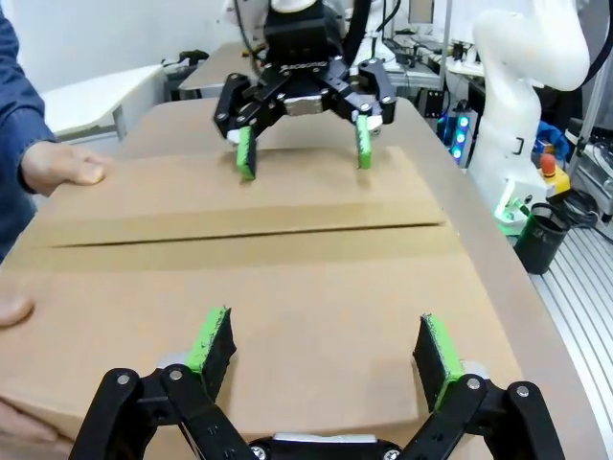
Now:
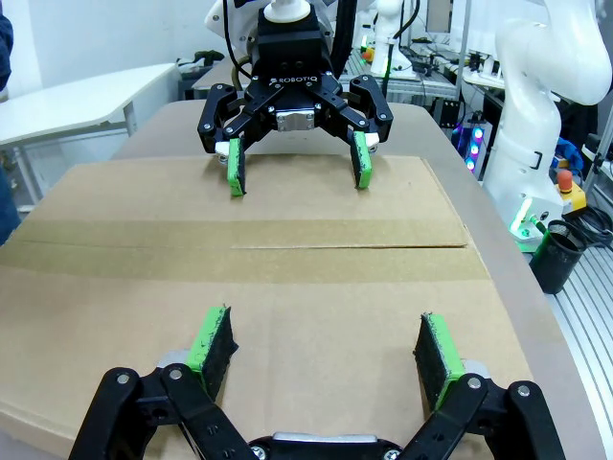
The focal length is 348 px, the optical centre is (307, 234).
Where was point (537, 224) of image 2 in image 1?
[521, 208]
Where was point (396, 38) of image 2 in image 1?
[378, 31]
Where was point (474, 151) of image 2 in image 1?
[460, 140]
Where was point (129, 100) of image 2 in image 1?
[119, 102]
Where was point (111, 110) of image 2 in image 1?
[102, 113]
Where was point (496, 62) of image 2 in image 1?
[478, 52]
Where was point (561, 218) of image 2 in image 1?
[545, 200]
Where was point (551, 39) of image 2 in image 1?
[528, 29]
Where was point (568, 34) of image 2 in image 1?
[545, 24]
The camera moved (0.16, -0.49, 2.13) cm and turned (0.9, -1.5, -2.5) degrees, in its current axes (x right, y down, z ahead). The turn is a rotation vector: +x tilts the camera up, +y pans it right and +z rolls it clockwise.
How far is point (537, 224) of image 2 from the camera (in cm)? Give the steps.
In image 1: (521, 208)
Lens distortion: too large to triangulate
Depth ≈ 54.9 cm
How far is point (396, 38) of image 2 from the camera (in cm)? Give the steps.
In image 1: (378, 31)
Lens distortion: too large to triangulate
Depth ≈ 135.9 cm
